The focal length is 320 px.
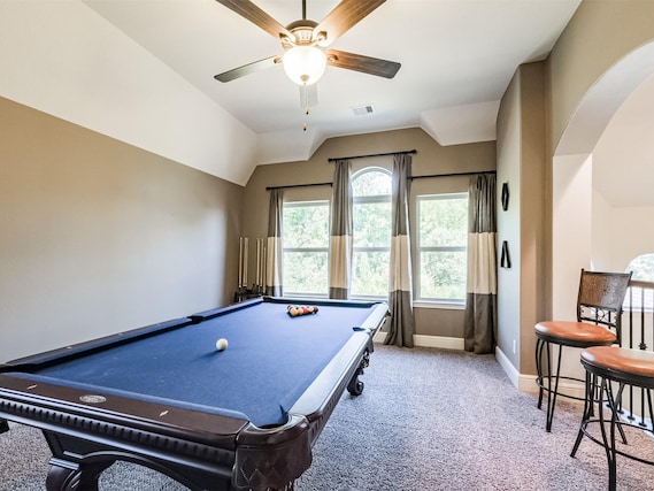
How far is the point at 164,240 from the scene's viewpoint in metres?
3.57

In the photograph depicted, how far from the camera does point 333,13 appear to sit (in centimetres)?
173

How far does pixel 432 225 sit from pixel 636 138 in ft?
7.68

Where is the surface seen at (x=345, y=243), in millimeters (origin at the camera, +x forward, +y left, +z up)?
(4632, -248, 32)

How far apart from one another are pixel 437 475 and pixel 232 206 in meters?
4.17

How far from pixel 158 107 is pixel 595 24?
11.6ft

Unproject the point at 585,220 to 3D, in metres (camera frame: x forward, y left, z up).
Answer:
(2.82, -2.15, 0.21)

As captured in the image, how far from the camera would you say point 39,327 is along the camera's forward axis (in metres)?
2.33

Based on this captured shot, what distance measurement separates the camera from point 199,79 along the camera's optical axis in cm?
327

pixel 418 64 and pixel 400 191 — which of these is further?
pixel 400 191

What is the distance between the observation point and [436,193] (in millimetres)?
4439

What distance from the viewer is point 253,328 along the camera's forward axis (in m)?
2.09

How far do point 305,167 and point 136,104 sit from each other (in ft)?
8.17

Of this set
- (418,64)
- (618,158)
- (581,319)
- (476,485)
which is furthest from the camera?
(618,158)

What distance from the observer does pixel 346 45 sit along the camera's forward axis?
2778 millimetres

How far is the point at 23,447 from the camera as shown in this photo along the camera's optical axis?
1.94 meters

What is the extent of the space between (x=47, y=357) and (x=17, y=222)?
1.51 meters

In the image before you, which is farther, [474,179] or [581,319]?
[474,179]

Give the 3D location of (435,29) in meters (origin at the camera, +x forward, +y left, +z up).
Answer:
(2.59, -0.84, 1.70)

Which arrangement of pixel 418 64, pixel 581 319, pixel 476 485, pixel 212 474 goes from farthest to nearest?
pixel 418 64 > pixel 581 319 > pixel 476 485 > pixel 212 474

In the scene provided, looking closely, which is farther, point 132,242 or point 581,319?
point 132,242

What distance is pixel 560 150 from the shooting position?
276 cm

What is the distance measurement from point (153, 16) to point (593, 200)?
5.87 metres
